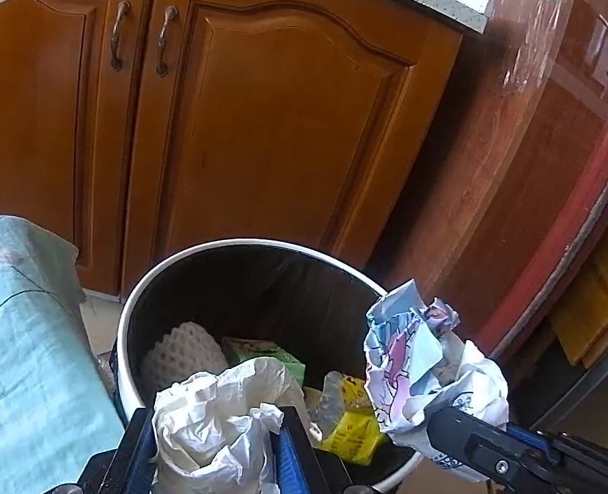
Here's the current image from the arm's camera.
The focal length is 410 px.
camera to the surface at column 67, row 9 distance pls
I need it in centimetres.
~48.6 cm

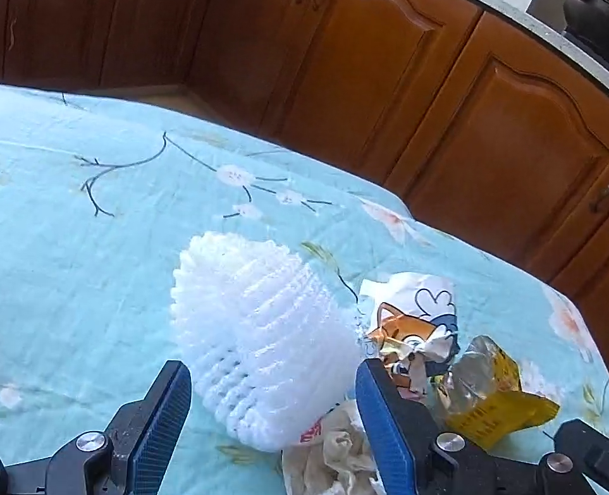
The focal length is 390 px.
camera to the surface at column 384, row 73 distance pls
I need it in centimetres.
~87.3 cm

